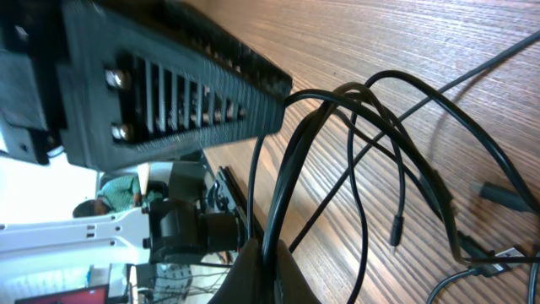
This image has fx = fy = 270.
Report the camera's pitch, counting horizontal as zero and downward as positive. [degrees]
~33 deg
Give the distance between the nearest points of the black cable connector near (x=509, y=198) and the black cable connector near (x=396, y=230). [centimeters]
~6.3 cm
